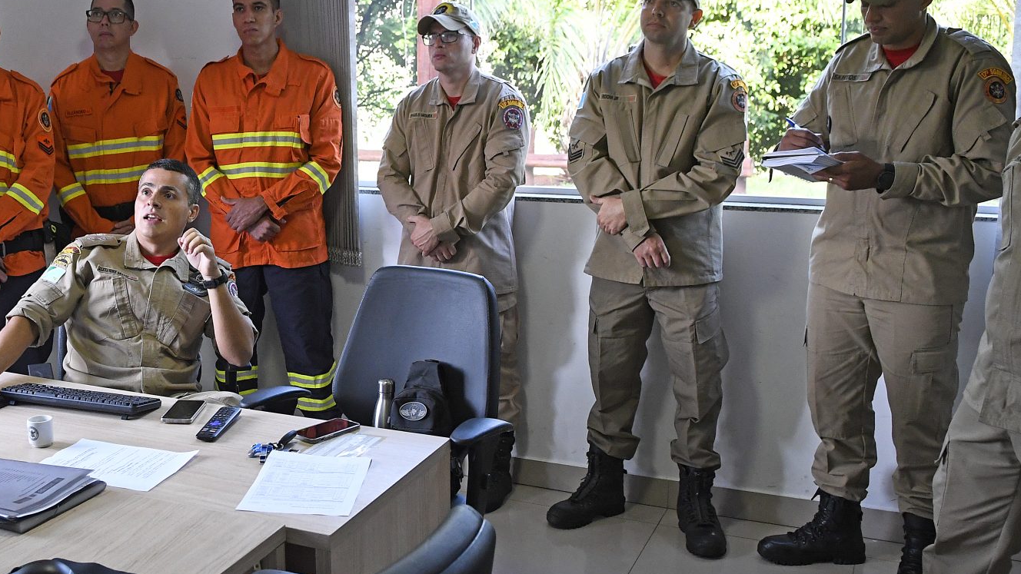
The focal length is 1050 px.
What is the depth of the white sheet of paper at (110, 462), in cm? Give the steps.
Endpoints: (42, 460), (173, 473)
True span ≈ 28.0 cm
Span in the image = √((173 - 42)² + (473 - 460)²) = 132 px
Distance = focal length · true span / span in the image = 1050 · 28.0 / 132 = 222.7 cm
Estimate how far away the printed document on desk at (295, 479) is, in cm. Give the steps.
Endpoints: (237, 509), (370, 460)
True span ≈ 28.2 cm
Span in the image = √((370 - 237)² + (509 - 460)²) = 142 px
Distance = focal length · true span / span in the image = 1050 · 28.2 / 142 = 208.5 cm
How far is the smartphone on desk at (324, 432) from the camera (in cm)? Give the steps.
Endpoints: (298, 440), (354, 421)
True span ≈ 13.4 cm
Span in the image = √((354 - 298)² + (440 - 421)²) = 59 px
Distance = focal length · true span / span in the image = 1050 · 13.4 / 59 = 238.5 cm
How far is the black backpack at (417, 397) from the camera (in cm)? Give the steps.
Endpoints: (421, 359), (422, 433)
True span ≈ 19.2 cm
Span in the image = √((422 - 421)² + (433 - 359)²) = 74 px
Distance = focal length · true span / span in the image = 1050 · 19.2 / 74 = 272.4 cm
